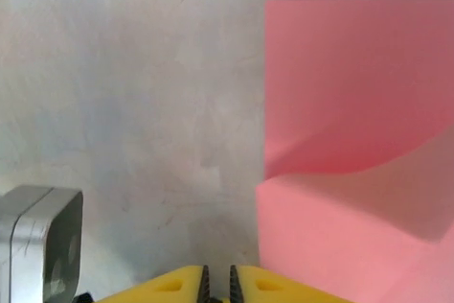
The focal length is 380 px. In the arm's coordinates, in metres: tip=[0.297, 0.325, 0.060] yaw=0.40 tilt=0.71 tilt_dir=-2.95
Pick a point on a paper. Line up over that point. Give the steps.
Paper: pixel (371, 103)
Spot straight below the gripper: (311, 208)
Gap right in the image ≈ 0.015 m
Gap up in the image ≈ 0.039 m
Image right, in the arm's axes = (cos(yaw), sin(yaw)) = (cos(0.40), sin(0.40)) = (0.921, 0.389)
Image up, in the arm's axes = (-sin(yaw), cos(yaw)) = (-0.389, 0.921)
Move = gap right × image right + gap up × image up = 0.015 × (0.921, 0.389) + 0.039 × (-0.389, 0.921) = (-0.001, 0.042) m
Target = tip + move = (0.297, 0.325) + (-0.001, 0.042) = (0.296, 0.367) m
Distance to move = √((-0.001)² + 0.042²) = 0.042 m
Already lined up (within 0.02 m)? 0.042 ≥ 0.02, so no
